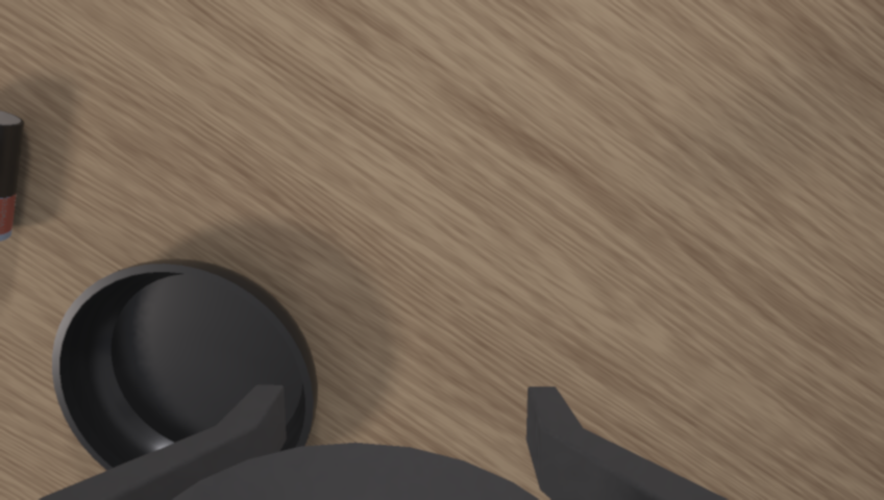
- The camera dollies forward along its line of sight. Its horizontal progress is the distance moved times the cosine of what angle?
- 74 degrees.
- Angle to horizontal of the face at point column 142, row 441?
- 58 degrees.
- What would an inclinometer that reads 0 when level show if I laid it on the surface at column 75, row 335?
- 82 degrees.
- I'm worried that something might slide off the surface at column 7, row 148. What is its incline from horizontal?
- 80 degrees.
